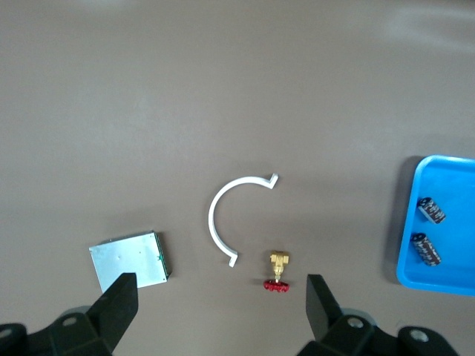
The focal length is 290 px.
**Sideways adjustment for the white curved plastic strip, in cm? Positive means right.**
4.9

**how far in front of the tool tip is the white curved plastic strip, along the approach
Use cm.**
39.7

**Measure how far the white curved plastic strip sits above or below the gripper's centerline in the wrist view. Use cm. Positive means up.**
2.7

